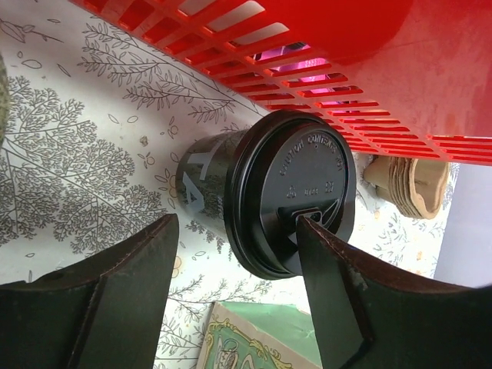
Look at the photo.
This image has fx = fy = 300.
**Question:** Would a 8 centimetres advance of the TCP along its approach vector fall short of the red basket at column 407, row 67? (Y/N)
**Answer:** N.

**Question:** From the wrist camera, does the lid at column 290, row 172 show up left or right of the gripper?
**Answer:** It's right for the lid at column 290, row 172.

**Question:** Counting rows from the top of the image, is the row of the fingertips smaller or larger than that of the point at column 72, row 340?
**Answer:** The row number is smaller for the fingertips.

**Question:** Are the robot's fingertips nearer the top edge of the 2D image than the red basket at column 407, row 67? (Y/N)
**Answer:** N.

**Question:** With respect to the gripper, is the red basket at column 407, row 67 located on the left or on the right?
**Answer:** Going by the photo, right.

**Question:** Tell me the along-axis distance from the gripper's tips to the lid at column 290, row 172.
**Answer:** 1.5 centimetres ahead.

